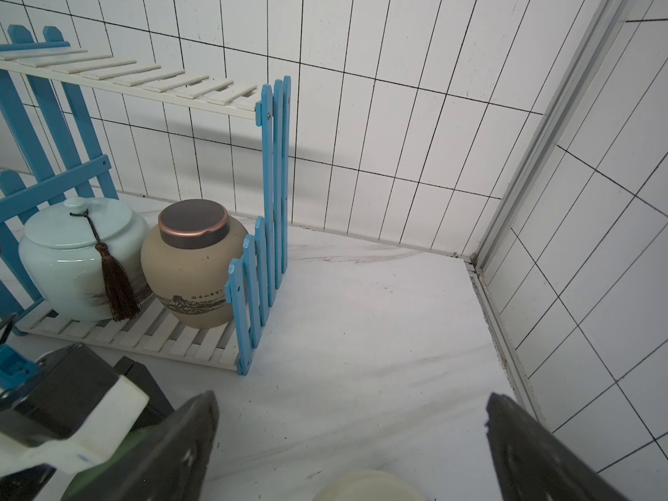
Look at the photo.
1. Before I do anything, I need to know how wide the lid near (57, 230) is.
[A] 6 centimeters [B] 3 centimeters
[A]
